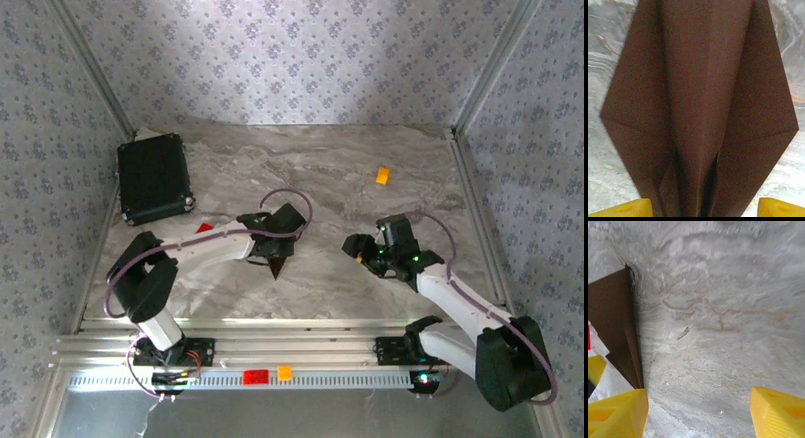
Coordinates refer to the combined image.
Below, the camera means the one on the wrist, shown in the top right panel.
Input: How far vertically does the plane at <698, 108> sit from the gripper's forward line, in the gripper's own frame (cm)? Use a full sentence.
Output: Aligning the fingers with the plane at <698, 108>, as seen in the wrist camera, takes a vertical move of 3.5 centimeters up.
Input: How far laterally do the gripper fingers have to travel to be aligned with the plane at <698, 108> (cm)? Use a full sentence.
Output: Measured left/right from the fingertips, the plane at <698, 108> sits 0.3 centimeters left.
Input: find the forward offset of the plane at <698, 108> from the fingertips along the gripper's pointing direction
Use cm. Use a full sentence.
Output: The plane at <698, 108> lies ahead of the gripper tips, along the gripper axis, by 3.2 centimeters.
